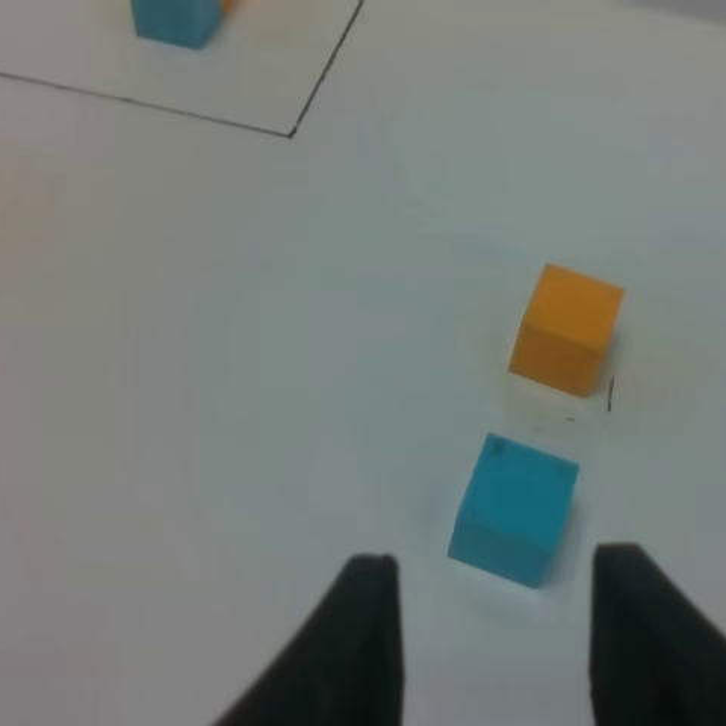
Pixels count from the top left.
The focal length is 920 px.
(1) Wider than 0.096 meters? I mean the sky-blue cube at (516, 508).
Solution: No.
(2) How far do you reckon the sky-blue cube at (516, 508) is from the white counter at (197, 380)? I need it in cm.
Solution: 16.2 centimeters.
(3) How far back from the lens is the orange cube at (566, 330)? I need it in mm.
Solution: 418 millimeters.
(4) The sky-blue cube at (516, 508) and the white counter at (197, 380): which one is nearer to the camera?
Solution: The sky-blue cube.
